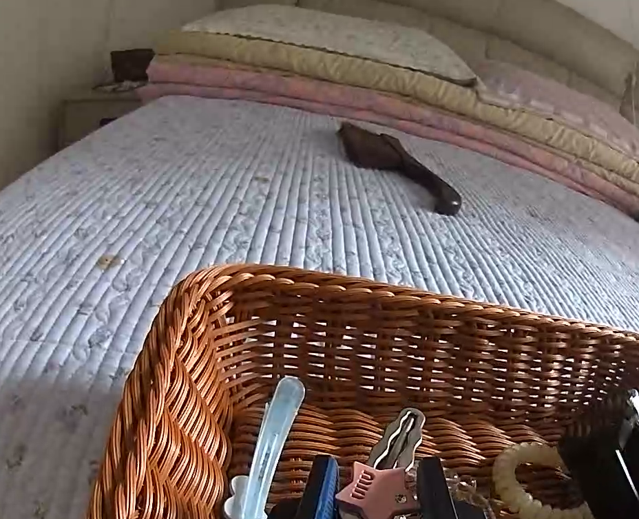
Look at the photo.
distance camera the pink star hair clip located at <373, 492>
0.106m

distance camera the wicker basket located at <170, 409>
0.124m

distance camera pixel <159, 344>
0.137m

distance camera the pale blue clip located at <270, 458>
0.152m

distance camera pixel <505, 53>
1.334m

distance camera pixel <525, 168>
0.952m

